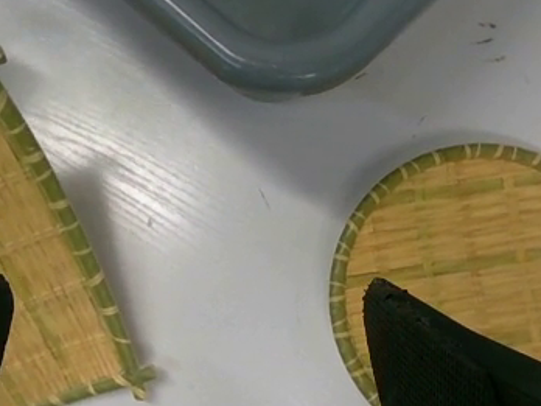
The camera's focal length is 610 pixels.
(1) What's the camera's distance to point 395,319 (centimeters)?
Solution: 12.5 cm or so.
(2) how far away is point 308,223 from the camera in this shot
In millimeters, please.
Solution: The depth is 375 mm.
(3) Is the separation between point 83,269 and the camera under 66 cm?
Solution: yes
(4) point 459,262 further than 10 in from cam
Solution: yes
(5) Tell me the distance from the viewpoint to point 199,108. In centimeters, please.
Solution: About 38.3 cm from the camera.
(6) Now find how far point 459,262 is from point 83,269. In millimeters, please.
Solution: That's roughly 218 mm.
